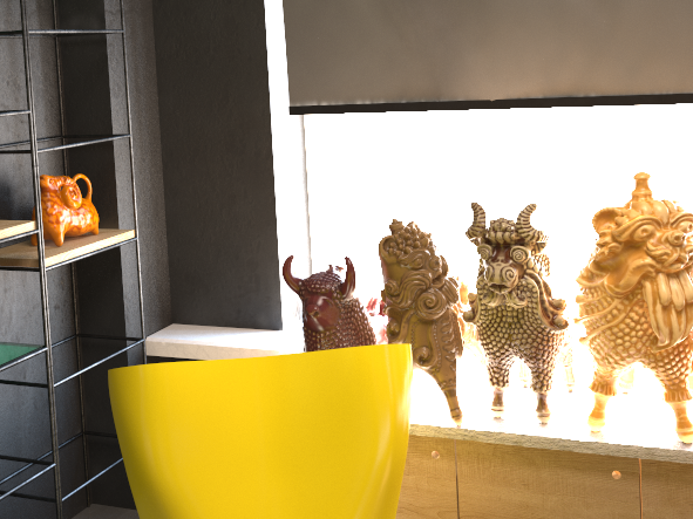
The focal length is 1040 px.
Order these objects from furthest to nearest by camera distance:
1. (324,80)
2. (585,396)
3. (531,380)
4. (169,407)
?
(324,80), (585,396), (531,380), (169,407)

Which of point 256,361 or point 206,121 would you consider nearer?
point 256,361

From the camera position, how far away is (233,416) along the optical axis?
2193 mm

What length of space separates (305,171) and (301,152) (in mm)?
74

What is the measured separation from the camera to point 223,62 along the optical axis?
11.4 ft

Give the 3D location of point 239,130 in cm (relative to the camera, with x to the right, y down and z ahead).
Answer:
(-36, -44, 351)

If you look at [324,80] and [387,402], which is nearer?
[387,402]

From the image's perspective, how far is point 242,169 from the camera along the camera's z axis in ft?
11.6

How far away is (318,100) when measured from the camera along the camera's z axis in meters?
3.39

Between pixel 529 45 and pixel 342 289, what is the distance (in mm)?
978

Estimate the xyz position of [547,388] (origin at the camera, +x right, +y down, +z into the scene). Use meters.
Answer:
(0.50, 0.32, 2.72)

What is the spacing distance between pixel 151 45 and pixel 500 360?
1676mm

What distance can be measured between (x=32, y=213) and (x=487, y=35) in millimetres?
1479

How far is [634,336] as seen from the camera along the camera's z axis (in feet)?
8.21

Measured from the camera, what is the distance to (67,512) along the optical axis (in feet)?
11.6

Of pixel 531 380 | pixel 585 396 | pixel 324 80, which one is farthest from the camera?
pixel 324 80

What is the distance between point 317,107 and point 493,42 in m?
0.63

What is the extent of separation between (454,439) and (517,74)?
1105 millimetres

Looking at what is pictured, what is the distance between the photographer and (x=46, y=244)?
3161mm

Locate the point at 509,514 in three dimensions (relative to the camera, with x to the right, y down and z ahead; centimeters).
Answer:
(41, 64, 278)

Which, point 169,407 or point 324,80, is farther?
point 324,80

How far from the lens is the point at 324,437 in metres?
2.20

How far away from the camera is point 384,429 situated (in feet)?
7.18
